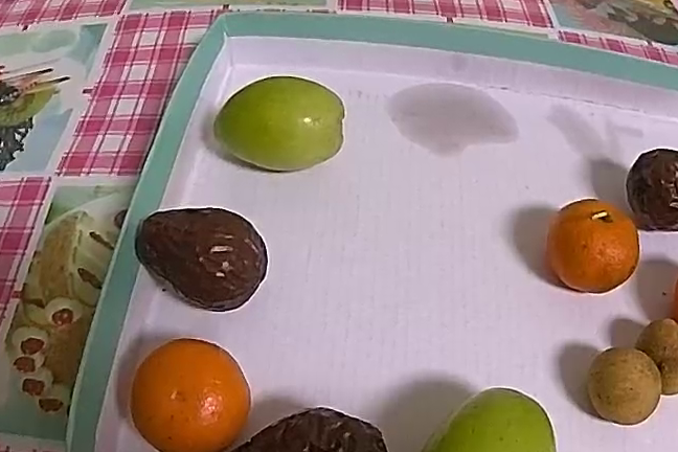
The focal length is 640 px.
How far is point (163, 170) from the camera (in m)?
0.237
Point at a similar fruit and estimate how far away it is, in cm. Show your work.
Location: (187, 401)
Endpoints: (131, 391), (249, 407)
Span in pixels = √((249 - 131)² + (407 - 391)²) = 119 px
Real span ≈ 3.5 cm
Distance = focal length × real span / span in pixels = 640 × 3.5 / 119 = 18.8 cm
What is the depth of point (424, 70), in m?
0.290
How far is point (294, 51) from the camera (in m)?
0.289
